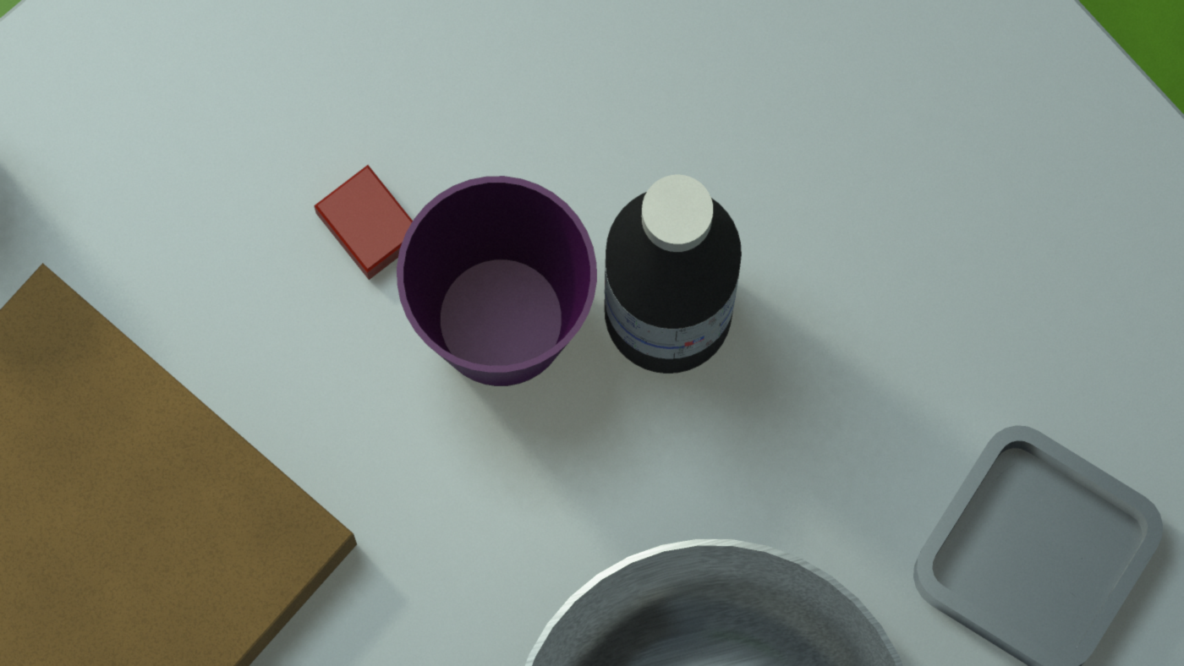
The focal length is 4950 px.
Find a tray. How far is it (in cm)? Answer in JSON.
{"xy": [1038, 549], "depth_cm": 229.2}
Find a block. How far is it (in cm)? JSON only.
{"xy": [365, 221], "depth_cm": 230.2}
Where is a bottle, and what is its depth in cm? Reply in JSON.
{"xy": [671, 276], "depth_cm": 214.3}
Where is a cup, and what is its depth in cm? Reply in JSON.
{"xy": [496, 277], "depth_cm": 231.4}
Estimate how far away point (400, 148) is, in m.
2.33
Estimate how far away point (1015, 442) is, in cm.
228.3
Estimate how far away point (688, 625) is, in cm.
228.0
